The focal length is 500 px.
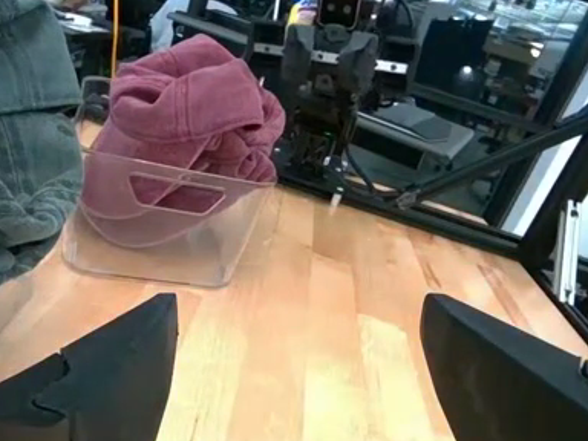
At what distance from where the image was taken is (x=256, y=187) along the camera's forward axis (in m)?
0.435

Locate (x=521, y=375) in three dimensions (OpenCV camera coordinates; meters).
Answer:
(0.031, 0.021, 0.070)

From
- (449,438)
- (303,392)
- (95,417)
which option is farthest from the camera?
(303,392)

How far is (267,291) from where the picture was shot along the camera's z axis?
0.457m

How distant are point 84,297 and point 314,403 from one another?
0.608ft

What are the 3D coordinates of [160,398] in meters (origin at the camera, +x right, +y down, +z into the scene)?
(-0.024, 0.032, 0.087)

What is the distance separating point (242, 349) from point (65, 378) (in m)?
0.319

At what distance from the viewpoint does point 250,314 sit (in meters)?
0.415

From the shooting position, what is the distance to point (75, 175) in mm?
266

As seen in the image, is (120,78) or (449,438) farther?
(120,78)

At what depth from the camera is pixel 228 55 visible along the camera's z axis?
48.8cm

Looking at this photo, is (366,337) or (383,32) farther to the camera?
(383,32)

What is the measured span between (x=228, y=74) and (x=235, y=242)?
0.582 ft

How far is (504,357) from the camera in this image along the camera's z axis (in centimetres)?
7.6

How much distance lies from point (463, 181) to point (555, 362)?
773mm

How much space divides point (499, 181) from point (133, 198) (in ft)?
2.206

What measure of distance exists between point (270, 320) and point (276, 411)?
100 millimetres

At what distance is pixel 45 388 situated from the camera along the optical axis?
58 millimetres

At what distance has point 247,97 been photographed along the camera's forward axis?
0.404 m

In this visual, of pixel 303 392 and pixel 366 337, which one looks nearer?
pixel 303 392

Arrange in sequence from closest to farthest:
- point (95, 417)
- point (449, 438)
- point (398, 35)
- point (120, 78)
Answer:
point (95, 417) → point (449, 438) → point (120, 78) → point (398, 35)

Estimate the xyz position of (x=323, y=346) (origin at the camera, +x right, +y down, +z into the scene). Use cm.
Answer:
(2.3, 10.4, 41.2)

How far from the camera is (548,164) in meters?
0.796
